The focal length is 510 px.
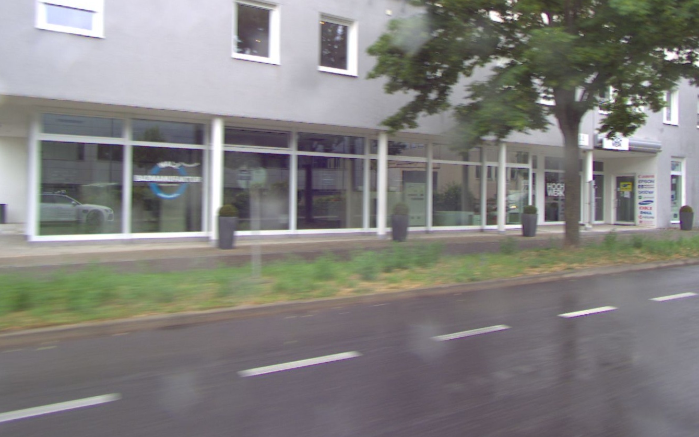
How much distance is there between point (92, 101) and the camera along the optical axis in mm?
11307

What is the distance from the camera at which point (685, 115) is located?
24190 millimetres

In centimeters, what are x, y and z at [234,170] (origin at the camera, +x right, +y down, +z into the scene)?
(-312, -124, 1376)

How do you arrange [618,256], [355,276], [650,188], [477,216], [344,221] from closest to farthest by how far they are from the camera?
1. [355,276]
2. [618,256]
3. [344,221]
4. [477,216]
5. [650,188]

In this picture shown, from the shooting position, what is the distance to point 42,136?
442 inches

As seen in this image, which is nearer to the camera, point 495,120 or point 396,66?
point 495,120

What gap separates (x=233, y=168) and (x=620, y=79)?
35.8 ft

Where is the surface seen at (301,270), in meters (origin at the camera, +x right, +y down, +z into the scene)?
(-0.63, 0.64, 6.70)

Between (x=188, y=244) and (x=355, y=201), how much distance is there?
6.58 metres

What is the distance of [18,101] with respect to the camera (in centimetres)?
1127

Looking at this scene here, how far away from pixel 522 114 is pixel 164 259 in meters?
6.94

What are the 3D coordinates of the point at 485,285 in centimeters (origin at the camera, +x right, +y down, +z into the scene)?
(201, 95, 780)

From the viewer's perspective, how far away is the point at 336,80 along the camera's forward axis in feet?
46.0

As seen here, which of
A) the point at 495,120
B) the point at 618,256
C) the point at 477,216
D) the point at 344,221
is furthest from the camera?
the point at 477,216

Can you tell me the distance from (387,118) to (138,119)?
7027 mm

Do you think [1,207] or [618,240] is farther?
[1,207]

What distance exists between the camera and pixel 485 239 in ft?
48.9

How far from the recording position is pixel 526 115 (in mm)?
9190

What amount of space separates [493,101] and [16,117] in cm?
1272

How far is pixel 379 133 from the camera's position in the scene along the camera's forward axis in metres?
15.1

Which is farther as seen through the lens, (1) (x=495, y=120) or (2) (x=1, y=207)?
(2) (x=1, y=207)

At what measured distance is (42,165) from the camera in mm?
11265

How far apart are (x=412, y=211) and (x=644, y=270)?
9445 millimetres
